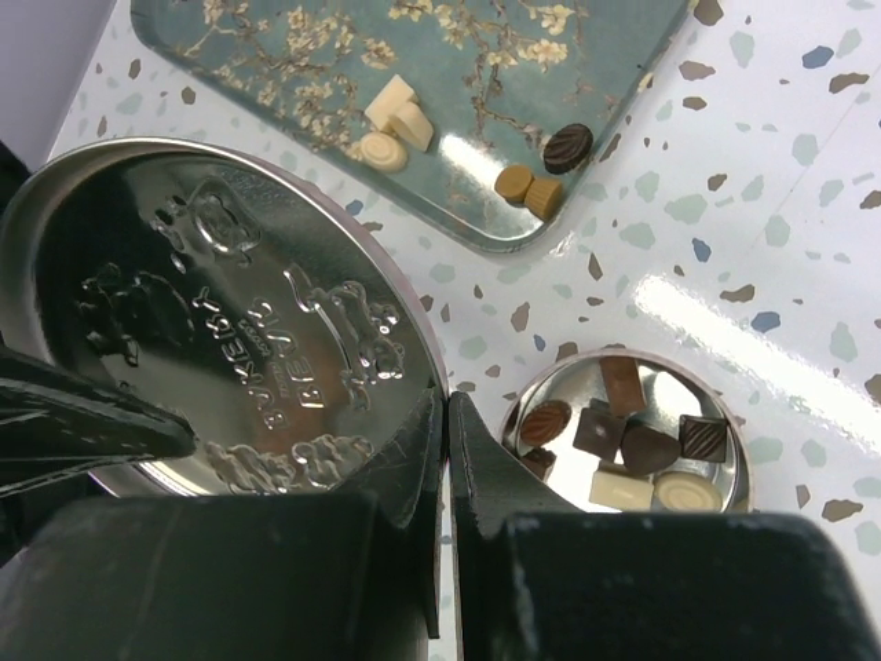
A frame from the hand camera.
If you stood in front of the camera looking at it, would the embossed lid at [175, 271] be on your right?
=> yes
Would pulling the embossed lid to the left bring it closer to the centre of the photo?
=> no
